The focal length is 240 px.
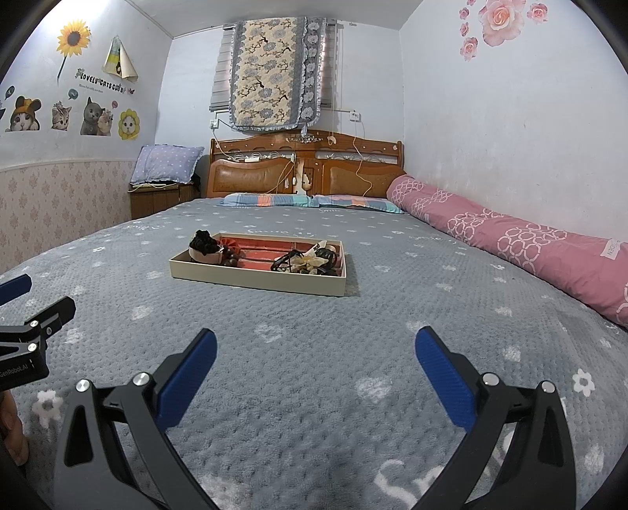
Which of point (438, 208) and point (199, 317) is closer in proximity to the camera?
point (199, 317)

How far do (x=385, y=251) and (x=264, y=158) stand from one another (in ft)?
5.60

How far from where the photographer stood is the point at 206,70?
1.73 metres

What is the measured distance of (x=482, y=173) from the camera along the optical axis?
97.8 cm

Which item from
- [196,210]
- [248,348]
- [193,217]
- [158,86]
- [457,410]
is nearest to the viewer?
[457,410]

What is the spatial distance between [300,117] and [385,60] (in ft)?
3.68

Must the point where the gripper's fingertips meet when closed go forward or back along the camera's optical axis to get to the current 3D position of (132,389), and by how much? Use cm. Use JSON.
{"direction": "back", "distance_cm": 7.7}

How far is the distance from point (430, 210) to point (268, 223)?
855 mm

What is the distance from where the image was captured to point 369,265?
0.54m

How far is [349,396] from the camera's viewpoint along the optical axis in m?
0.19

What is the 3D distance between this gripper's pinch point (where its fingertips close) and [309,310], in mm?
215

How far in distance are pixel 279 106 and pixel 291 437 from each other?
2.27m

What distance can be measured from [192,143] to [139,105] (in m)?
0.74

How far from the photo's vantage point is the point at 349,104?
1.91 meters

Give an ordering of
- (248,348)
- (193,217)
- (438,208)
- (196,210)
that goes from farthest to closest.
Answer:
(196,210)
(438,208)
(193,217)
(248,348)

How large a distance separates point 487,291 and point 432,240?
18.89 inches

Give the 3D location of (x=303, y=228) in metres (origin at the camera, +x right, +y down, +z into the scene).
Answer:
(-0.043, -0.108, 0.915)

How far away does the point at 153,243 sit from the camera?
1.982ft

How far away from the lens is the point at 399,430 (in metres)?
0.14

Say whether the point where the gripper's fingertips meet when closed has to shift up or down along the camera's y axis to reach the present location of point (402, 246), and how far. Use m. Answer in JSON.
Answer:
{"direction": "up", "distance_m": 0.068}

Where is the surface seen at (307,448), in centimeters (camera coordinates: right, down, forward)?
(-0.6, 13.7, 13.3)

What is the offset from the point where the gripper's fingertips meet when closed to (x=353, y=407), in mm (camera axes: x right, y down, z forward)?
(31, 91, 46)

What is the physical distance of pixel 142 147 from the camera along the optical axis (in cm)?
172.9

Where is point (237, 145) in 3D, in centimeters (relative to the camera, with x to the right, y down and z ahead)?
(-71.1, -102.2, 197.0)

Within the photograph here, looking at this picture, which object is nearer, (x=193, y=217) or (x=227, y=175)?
(x=193, y=217)

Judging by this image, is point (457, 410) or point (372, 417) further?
point (372, 417)

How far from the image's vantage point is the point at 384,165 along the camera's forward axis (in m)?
2.00
